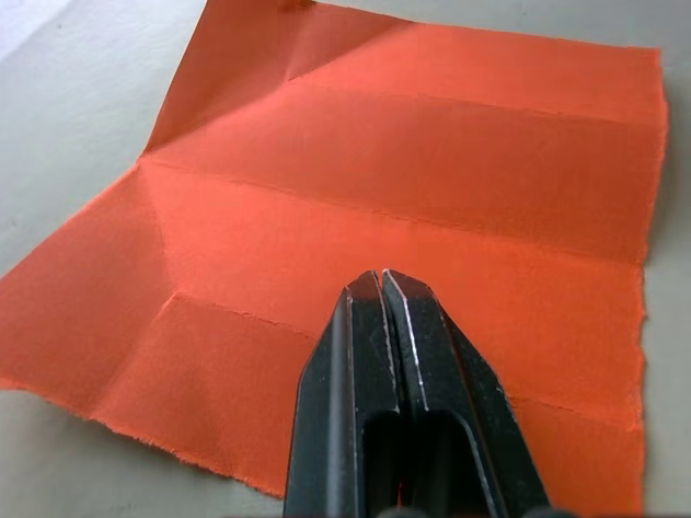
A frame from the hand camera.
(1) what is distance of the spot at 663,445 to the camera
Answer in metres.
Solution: About 0.081 metres.
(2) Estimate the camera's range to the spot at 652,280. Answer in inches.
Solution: It's about 3.9 inches away.
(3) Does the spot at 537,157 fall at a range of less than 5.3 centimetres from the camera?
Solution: nope
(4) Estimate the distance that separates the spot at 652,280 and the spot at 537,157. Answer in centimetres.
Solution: My estimate is 4.5 centimetres.
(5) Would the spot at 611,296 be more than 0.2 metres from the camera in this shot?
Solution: nope
